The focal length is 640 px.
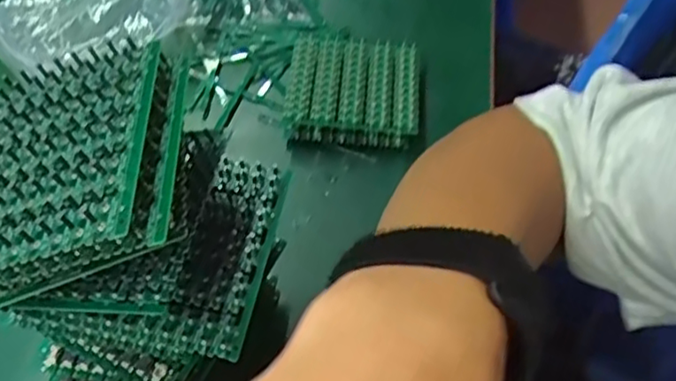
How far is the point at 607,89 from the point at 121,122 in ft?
0.712

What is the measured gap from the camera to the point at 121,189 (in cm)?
19.6

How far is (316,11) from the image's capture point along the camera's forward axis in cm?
50.8

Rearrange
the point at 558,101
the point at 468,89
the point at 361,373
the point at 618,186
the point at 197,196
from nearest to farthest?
1. the point at 361,373
2. the point at 197,196
3. the point at 618,186
4. the point at 558,101
5. the point at 468,89

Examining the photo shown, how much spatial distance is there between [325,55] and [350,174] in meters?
0.090

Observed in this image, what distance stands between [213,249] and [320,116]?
17.7cm

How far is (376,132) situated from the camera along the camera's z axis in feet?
1.395

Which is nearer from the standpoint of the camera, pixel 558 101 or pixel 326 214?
pixel 558 101

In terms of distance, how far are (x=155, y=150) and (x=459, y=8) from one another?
323 mm

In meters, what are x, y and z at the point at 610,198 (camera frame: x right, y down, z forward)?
(0.119, 0.003, 0.281)

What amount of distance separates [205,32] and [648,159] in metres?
0.337

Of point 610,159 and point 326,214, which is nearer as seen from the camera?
point 610,159

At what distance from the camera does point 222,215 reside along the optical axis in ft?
0.888

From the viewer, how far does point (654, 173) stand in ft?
0.879

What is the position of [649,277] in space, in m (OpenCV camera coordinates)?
(0.142, 0.040, 0.294)

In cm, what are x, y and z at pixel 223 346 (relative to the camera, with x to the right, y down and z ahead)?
(-4.2, 5.8, 23.9)

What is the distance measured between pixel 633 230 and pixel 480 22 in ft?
0.804

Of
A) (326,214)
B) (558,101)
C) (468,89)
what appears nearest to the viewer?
(558,101)

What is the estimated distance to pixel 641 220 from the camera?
0.271 meters

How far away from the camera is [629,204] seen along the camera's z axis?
274 mm

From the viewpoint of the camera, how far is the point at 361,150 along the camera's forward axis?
1.408 ft

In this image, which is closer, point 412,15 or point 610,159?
point 610,159

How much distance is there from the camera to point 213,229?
0.267 meters
